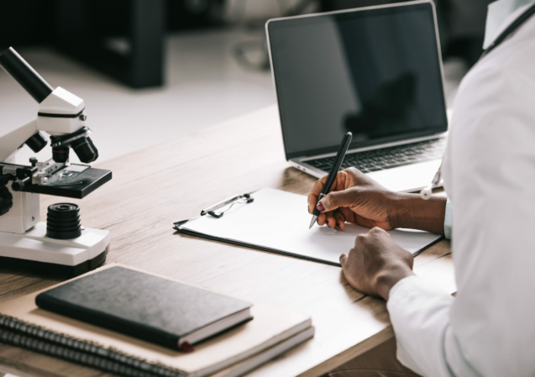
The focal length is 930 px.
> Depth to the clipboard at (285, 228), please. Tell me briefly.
Depth: 1.19 meters.
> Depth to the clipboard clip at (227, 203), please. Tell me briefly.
Depth: 1.25 meters.
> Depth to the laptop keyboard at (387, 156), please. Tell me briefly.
Depth: 1.44 meters.
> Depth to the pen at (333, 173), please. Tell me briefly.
Depth: 1.21 meters.
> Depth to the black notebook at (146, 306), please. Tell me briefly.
Depth: 0.96 meters.
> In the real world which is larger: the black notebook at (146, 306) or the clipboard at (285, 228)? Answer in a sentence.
The bigger one is the clipboard.
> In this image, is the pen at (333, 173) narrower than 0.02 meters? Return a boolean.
True
